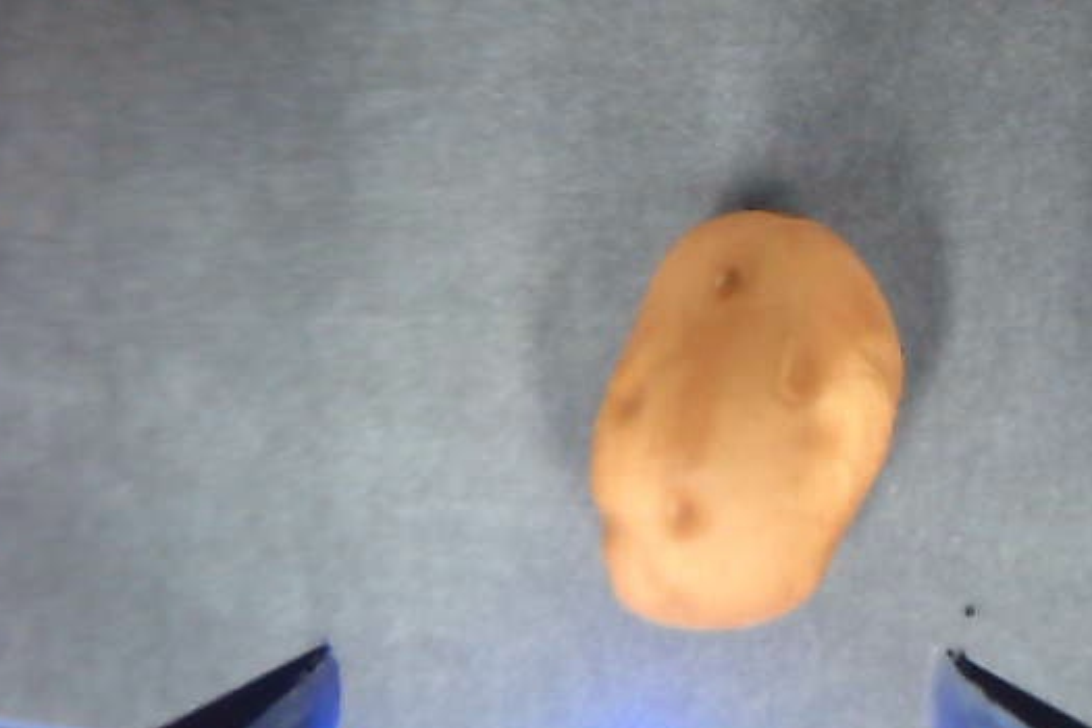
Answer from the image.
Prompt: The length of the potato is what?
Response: around 0.092 m

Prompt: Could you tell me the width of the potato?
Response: Approximately 0.060 m.

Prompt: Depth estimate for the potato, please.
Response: About 0.185 m.

